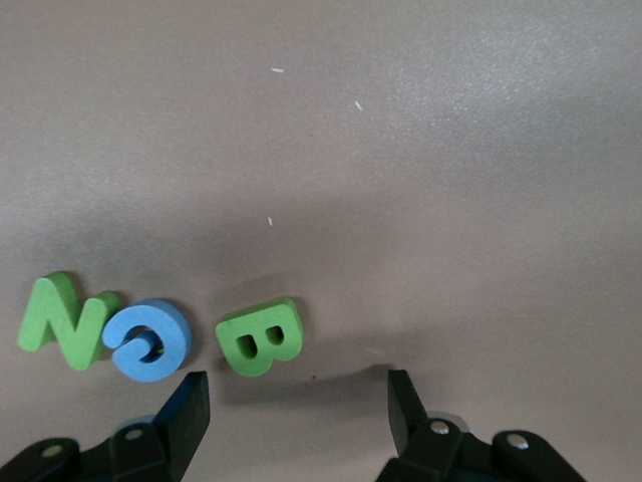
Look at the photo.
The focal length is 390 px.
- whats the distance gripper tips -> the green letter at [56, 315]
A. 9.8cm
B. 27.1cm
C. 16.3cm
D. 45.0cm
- A
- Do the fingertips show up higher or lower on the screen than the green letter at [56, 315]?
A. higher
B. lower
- B
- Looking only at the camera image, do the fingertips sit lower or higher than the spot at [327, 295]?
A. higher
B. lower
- B
